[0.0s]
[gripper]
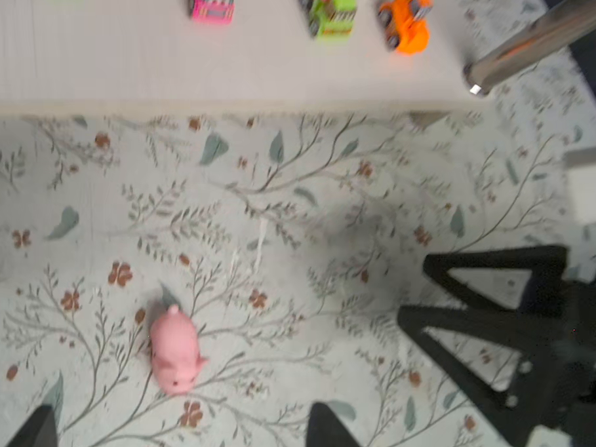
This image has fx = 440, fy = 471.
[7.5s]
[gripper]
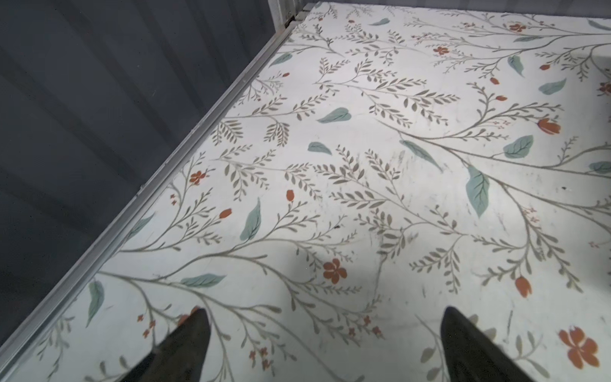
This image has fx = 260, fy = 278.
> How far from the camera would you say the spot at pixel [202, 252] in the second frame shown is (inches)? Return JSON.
{"result_in": 7.4}
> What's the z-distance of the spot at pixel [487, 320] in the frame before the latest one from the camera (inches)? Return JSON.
{"result_in": 10.6}
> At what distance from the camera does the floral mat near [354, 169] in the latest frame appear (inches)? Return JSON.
{"result_in": 7.9}
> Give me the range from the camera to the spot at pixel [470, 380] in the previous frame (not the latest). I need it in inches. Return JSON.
{"result_in": 11.2}
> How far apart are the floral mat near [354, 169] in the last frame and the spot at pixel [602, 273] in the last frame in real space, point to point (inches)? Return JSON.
{"result_in": 6.2}
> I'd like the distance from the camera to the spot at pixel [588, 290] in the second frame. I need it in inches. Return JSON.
{"result_in": 5.2}
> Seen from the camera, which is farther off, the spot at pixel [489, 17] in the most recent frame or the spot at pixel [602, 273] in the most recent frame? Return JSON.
{"result": "spot at pixel [489, 17] in the most recent frame"}
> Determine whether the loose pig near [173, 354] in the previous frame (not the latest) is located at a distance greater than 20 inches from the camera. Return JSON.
{"result": false}
